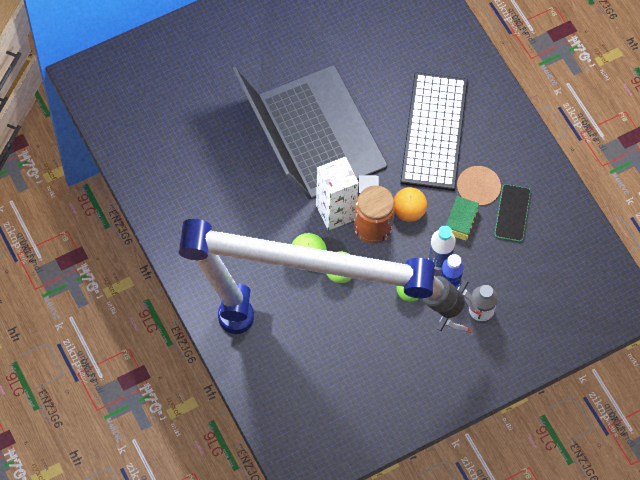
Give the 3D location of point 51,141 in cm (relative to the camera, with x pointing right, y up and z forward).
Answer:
(-74.5, 27.3, 524.5)

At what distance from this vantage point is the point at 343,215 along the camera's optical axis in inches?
172.69

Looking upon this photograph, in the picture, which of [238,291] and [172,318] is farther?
[172,318]

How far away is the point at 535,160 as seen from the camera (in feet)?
14.812

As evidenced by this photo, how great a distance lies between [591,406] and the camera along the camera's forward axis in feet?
16.247

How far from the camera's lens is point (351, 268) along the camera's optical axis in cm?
397.6

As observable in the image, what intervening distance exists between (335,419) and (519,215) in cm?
66.7

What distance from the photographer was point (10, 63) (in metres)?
4.675

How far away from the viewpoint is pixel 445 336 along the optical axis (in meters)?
4.323

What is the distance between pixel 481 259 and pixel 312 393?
0.516 metres

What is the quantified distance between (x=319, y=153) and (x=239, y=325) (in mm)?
487

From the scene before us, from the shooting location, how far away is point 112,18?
4.559 m

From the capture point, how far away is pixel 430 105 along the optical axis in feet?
14.934

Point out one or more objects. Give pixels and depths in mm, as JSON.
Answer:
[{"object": "phone", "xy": [512, 213], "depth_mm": 4446}, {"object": "sponge", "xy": [462, 217], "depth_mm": 4406}]

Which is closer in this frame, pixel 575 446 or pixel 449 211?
pixel 449 211

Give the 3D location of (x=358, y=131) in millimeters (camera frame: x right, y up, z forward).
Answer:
(92, 260, 4524)

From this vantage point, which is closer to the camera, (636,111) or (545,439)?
(545,439)

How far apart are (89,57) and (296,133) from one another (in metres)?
0.548
